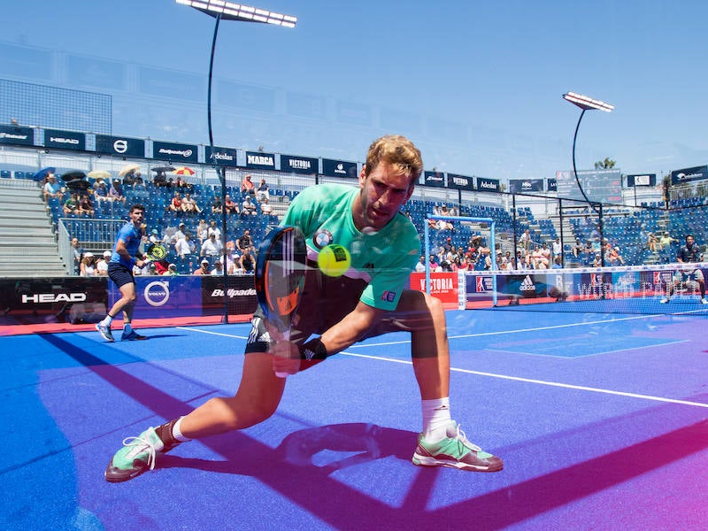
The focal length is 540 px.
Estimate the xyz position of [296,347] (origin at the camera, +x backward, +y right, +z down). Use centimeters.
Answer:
(-132, -14, 20)

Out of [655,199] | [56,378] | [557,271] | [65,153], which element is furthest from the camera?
[557,271]

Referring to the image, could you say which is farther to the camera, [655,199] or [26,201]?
[655,199]

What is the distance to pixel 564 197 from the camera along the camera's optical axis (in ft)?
16.7

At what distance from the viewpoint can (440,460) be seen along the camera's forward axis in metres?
1.79

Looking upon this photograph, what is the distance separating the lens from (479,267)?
3293 millimetres

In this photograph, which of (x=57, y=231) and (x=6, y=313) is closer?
(x=57, y=231)

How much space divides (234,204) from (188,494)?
2.81 ft

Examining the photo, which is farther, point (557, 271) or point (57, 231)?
point (557, 271)

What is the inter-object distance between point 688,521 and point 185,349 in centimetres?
413

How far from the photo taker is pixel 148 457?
68.3 inches

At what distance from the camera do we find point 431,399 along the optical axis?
6.02 ft

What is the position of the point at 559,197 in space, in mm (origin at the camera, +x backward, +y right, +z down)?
(-4427, 1694, -557)

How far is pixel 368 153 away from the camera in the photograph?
1.45 m

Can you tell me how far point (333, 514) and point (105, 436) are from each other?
1.13 meters

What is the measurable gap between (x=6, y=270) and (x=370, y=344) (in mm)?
3403

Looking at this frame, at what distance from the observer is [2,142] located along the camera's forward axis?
147cm

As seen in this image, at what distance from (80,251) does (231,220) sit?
1050mm

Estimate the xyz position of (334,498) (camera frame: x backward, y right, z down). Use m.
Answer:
(-1.53, -0.05, 0.66)

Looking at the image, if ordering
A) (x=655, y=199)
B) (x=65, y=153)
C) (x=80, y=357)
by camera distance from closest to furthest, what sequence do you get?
(x=65, y=153), (x=80, y=357), (x=655, y=199)

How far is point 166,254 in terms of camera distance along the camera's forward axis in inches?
75.6

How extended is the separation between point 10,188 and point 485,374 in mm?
2928

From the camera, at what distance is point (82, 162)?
5.59ft
